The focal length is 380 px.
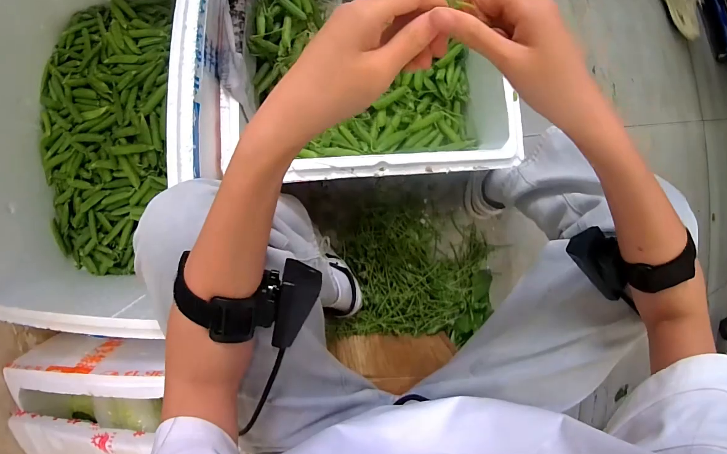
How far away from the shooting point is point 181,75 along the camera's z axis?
0.367 m

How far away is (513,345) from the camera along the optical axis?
38.1 cm

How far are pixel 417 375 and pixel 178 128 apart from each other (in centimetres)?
49.2

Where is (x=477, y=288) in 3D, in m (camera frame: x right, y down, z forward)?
(0.228, 0.127, 0.734)

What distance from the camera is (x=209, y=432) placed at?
217 mm

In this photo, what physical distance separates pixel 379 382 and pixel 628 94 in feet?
2.953

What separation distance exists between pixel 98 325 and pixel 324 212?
455 millimetres

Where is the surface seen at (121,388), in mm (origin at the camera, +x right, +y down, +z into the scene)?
(-327, 227, 401)

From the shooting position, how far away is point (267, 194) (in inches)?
8.64

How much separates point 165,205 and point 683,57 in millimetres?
1333

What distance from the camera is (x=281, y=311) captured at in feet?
0.901

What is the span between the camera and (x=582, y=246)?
0.931ft

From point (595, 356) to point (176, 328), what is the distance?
38.3 cm

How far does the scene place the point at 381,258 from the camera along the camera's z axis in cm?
68.4

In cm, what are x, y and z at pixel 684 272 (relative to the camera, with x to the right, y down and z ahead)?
(23.9, 4.2, 20.6)

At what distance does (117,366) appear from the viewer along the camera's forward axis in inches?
16.93

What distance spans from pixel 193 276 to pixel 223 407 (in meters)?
0.112

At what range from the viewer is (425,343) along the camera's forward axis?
2.277ft
